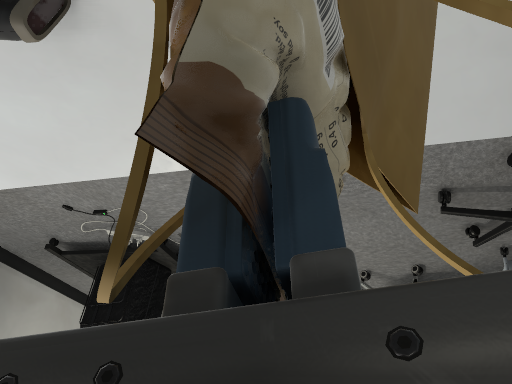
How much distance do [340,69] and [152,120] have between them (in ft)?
0.297

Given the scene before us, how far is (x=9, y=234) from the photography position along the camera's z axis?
298.0cm

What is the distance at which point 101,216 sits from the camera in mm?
2557

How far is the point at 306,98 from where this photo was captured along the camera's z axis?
4.90 inches

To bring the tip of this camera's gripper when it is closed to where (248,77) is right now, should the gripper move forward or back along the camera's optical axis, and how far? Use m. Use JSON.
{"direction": "back", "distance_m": 0.051}

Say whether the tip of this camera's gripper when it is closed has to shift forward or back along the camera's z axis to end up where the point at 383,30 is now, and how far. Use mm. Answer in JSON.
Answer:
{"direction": "forward", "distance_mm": 48}

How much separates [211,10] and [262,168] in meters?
0.034

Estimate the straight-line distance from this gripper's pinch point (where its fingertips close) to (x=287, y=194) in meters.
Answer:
0.041

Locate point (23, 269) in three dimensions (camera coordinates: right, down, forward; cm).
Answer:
(-174.8, 58.3, 336.3)

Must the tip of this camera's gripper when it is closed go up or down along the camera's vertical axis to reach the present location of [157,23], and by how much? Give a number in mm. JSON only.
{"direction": "up", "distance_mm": 24}

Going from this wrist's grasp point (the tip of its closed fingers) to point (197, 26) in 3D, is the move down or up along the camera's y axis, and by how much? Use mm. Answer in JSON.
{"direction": "up", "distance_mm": 20}

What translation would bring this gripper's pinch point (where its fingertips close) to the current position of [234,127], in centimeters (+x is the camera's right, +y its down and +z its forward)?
(-0.8, -0.1, -5.2)

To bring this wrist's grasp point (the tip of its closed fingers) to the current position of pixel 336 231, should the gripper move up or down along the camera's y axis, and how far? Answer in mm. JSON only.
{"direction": "down", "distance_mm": 18}

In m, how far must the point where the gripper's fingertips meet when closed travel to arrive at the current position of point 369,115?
0.059

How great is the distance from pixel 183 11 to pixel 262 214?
0.045 metres

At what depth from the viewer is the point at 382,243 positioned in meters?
2.385

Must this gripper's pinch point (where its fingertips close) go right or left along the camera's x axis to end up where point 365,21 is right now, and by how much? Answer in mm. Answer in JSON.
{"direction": "right", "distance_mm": 34}

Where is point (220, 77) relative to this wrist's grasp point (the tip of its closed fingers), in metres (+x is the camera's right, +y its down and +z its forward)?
(-0.011, -0.009, -0.055)

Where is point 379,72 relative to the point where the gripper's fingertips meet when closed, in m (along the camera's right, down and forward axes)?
(0.045, -0.037, 0.048)

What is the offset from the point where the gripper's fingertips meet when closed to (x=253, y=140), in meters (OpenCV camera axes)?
(-0.005, 0.001, -0.049)
